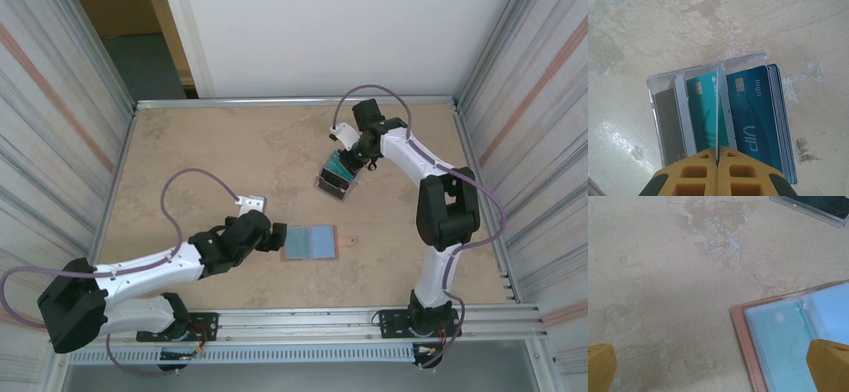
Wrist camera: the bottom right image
The forward offset of the card holder @ column 739, row 330 from the gripper's fingertips along the gripper's axis is 8.2 cm.
